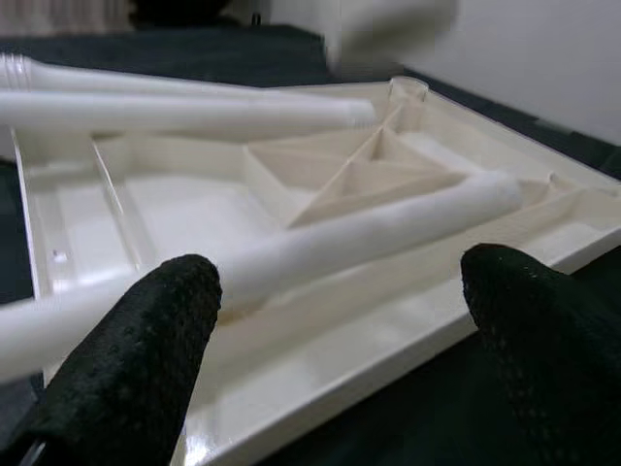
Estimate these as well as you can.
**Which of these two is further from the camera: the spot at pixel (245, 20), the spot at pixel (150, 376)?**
Looking at the spot at pixel (245, 20) and the spot at pixel (150, 376), the one further back is the spot at pixel (245, 20).

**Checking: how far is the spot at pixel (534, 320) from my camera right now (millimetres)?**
From where the picture was taken, the spot at pixel (534, 320) is about 73 mm away.

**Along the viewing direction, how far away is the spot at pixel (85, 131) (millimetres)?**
The spot at pixel (85, 131) appears at a camera distance of 287 mm.

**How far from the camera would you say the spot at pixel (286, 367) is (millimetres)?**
The camera sees the spot at pixel (286, 367) at a depth of 179 mm.

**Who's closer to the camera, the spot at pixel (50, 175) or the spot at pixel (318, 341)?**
Of the two, the spot at pixel (50, 175) and the spot at pixel (318, 341), the one nearest the camera is the spot at pixel (318, 341).

